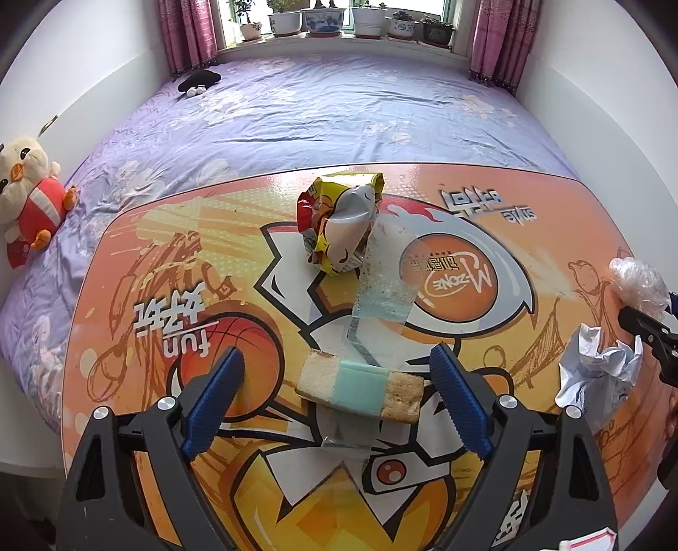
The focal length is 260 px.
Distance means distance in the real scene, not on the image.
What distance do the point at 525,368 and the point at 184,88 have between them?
1547mm

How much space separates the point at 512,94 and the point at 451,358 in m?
1.67

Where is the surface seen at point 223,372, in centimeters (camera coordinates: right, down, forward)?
(-4.6, 3.7, 9.2)

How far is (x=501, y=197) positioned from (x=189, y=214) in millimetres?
250

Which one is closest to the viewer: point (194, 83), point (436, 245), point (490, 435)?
point (490, 435)

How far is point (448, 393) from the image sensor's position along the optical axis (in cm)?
8.8

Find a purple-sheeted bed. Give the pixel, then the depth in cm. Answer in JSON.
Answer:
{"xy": [318, 106], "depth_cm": 74.9}

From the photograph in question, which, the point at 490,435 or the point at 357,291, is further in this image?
the point at 357,291

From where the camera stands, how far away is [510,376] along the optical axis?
0.354 feet

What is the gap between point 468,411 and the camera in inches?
2.79

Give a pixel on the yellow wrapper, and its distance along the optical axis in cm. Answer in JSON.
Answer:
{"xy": [339, 225], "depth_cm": 12.8}

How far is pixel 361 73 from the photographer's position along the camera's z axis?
933 mm

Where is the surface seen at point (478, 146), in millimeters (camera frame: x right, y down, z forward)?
(454, -431, 671)

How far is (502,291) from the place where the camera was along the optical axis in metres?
0.13

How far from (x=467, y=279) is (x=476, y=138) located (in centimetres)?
83.2

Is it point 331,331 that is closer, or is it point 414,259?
point 331,331

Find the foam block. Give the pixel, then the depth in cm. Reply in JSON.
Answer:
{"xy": [360, 392], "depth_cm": 9.4}

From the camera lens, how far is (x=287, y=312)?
0.13 metres

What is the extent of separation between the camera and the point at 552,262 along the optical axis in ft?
0.48

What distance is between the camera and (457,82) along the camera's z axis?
0.95m
